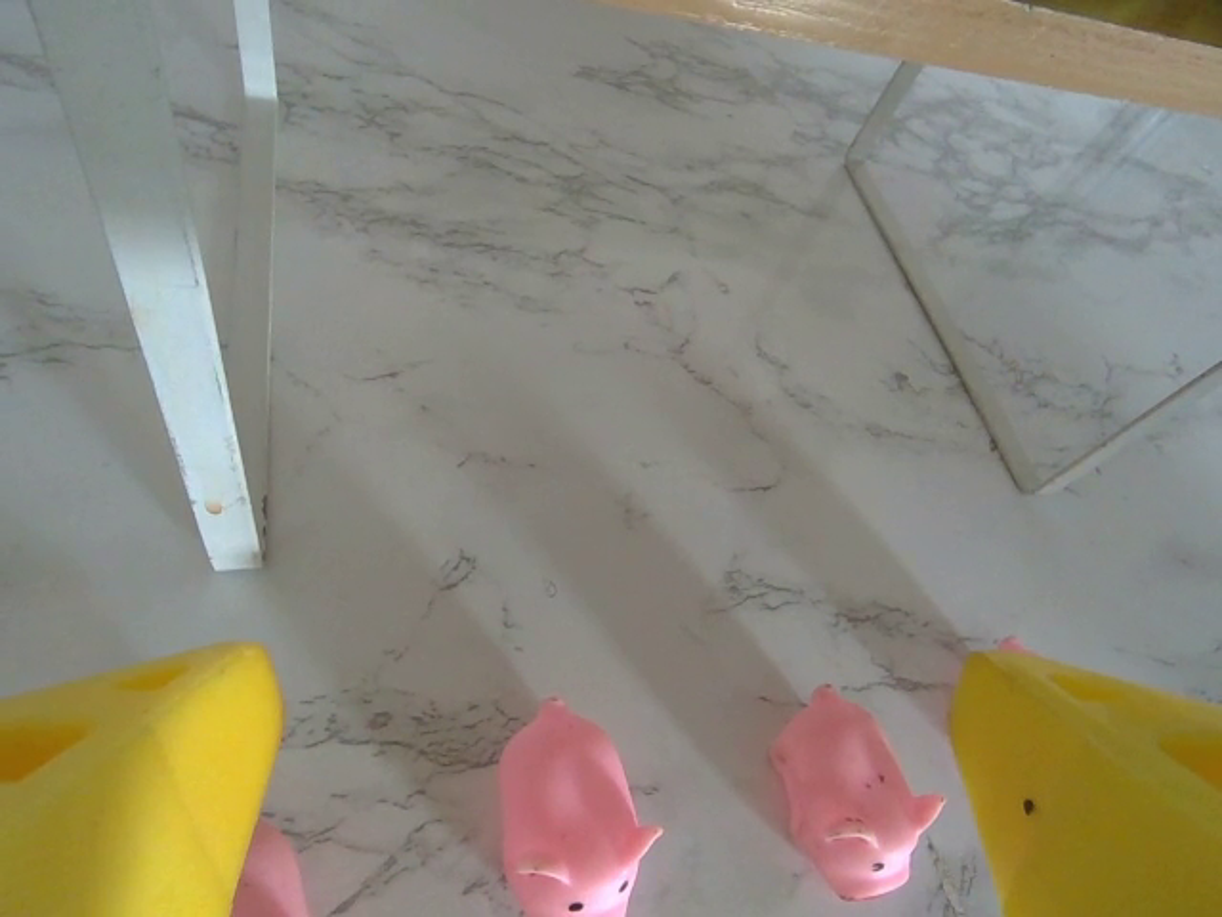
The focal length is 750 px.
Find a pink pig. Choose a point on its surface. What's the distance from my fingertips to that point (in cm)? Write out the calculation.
Where the fingertips would meet: at (616, 688), depth ≈ 9.5 cm
Pink pig: at (860, 820), depth ≈ 17.7 cm
Ahead = object depth - fingertip depth = 17.7 - 9.5 = 8.2 cm
Right of the fingertips ≈ 5.9 cm
Down from the fingertips ≈ 5.7 cm
Straight-line distance = sqrt(ahead^2 + right^2 + down^2) = sqrt(8.2^2 + 5.9^2 + 5.7^2) = 11.6 cm
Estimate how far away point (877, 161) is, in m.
0.402
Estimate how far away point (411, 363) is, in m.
0.245
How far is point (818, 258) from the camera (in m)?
0.338
